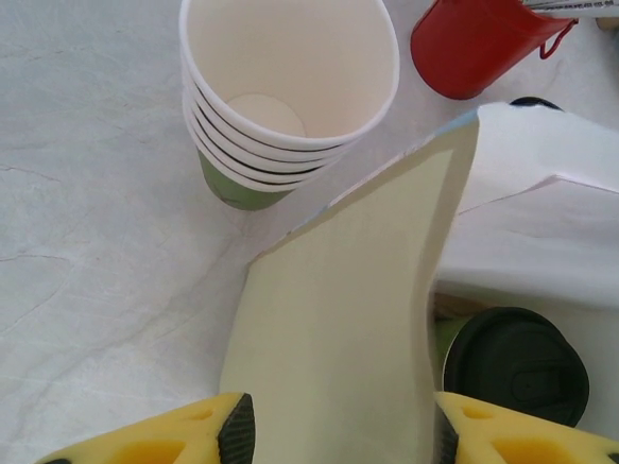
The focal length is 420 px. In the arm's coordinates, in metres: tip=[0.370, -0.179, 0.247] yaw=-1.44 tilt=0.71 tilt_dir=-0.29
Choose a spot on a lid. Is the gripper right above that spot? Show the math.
Lid: at (515, 367)
Going straight down, the gripper lands at: (232, 358)
Offset right in the image ≈ 0.141 m
Offset up in the image ≈ -0.001 m
Image right, in the arm's axes = (cos(yaw), sin(yaw)) = (cos(-1.44), sin(-1.44)) = (0.130, -0.991)
Image up, in the arm's axes = (-sin(yaw), cos(yaw)) = (0.991, 0.130)
Move = offset right × image right + offset up × image up = 0.141 × (0.130, -0.991) + (-0.001) × (0.991, 0.130) = (0.017, -0.140) m
Goal = tip + move = (0.370, -0.179) + (0.017, -0.140) = (0.387, -0.319) m
Distance to move = √(0.017² + (-0.140)²) = 0.141 m
Lined up (within 0.02 m)? 0.141 ≥ 0.02, so no
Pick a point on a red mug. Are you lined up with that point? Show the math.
Red mug: at (477, 44)
Going straight down, the gripper lands at: (232, 358)
Offset right in the image ≈ 0.173 m
Offset up in the image ≈ 0.243 m
Image right, in the arm's axes = (cos(yaw), sin(yaw)) = (cos(-1.44), sin(-1.44)) = (0.130, -0.991)
Image up, in the arm's axes = (-sin(yaw), cos(yaw)) = (0.991, 0.130)
Move = offset right × image right + offset up × image up = 0.173 × (0.130, -0.991) + 0.243 × (0.991, 0.130) = (0.263, -0.140) m
Goal = tip + move = (0.370, -0.179) + (0.263, -0.140) = (0.633, -0.319) m
Distance to move = √(0.263² + (-0.140)²) = 0.298 m
Lined up (within 0.02 m)? 0.298 ≥ 0.02, so no
